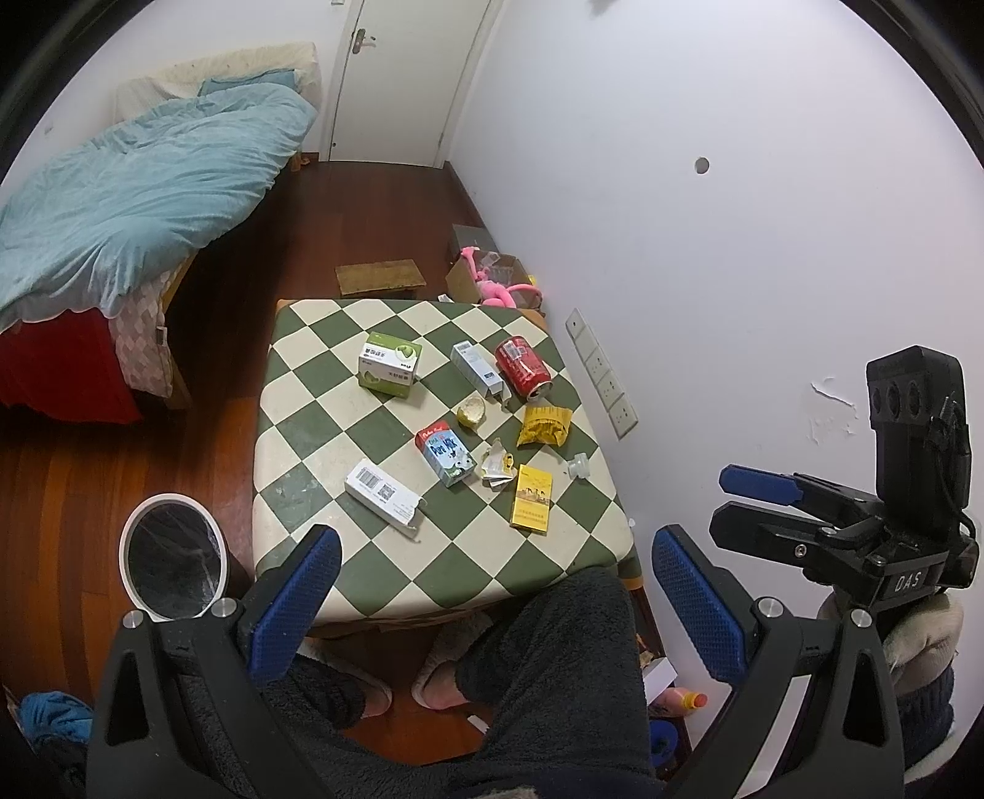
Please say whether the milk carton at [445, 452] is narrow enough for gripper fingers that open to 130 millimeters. yes
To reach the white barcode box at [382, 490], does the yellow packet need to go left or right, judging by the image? left
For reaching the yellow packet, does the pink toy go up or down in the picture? down
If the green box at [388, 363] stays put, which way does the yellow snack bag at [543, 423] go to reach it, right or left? left
